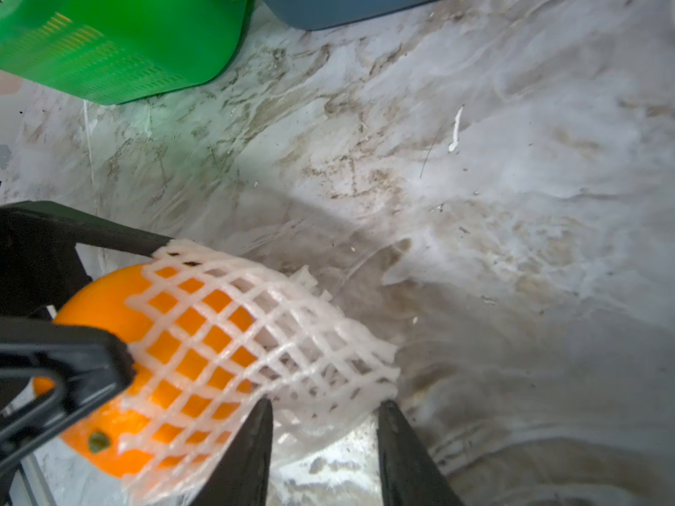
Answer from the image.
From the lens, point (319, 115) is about 15.7 cm away.
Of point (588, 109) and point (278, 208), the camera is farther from point (278, 208).
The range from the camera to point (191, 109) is 21.3 cm.
